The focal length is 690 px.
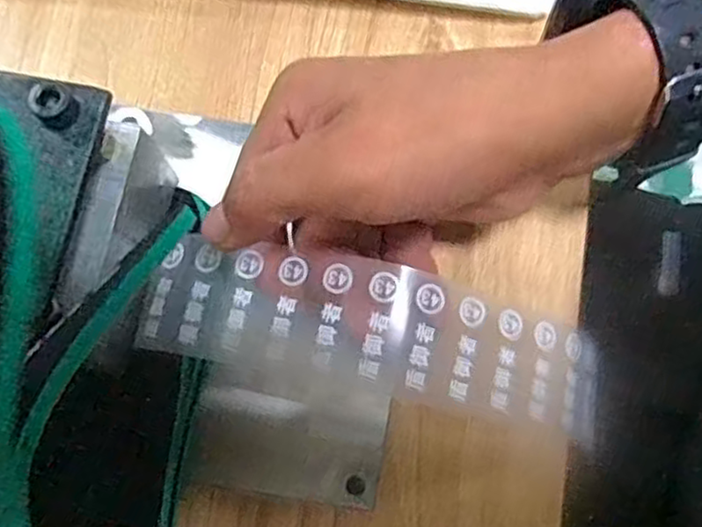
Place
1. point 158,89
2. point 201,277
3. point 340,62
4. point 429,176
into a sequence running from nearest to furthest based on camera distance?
point 429,176
point 340,62
point 201,277
point 158,89

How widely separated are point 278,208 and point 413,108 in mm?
47

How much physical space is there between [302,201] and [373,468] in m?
0.103

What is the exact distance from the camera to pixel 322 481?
0.804ft

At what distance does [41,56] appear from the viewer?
31.0cm

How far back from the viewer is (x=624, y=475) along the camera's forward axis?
1.293 ft

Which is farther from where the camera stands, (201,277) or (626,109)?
(201,277)

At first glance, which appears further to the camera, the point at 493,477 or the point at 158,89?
the point at 158,89

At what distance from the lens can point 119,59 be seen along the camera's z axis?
1.014 ft

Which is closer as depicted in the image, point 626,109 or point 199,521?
point 626,109

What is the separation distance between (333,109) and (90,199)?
8.4 centimetres

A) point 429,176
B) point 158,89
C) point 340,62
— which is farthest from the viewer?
point 158,89

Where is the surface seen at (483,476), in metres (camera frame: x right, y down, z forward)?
(0.048, 0.078, 0.240)

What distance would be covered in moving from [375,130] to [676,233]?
1.115 ft

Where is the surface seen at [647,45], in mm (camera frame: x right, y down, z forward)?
(85, -61, 203)

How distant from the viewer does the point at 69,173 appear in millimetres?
215

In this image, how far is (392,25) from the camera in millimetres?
306

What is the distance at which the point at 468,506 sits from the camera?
0.236 m

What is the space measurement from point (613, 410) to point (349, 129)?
29.7cm

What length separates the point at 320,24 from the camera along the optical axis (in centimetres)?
30.9

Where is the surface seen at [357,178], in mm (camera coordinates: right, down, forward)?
(2, -22, 195)

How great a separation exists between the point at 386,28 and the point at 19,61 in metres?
0.153

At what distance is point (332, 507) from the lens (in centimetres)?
24.3
